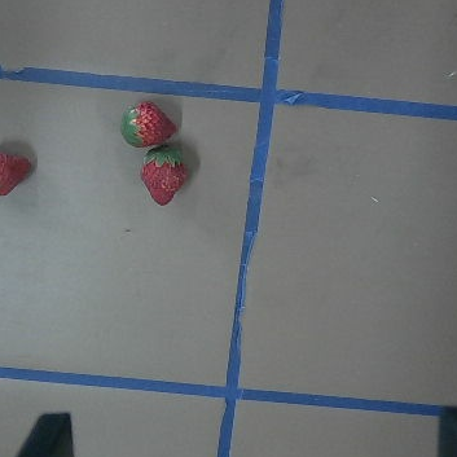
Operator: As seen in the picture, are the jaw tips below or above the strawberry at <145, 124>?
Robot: Below.
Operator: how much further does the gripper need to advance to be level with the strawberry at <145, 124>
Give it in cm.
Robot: 25.4 cm.
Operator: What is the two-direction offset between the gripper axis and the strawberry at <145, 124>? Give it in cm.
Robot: 5.6 cm to the left and 8.8 cm up.
